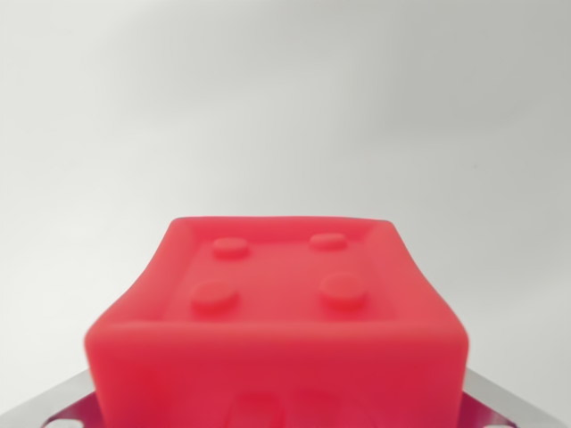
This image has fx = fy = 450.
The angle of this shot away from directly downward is 17°.
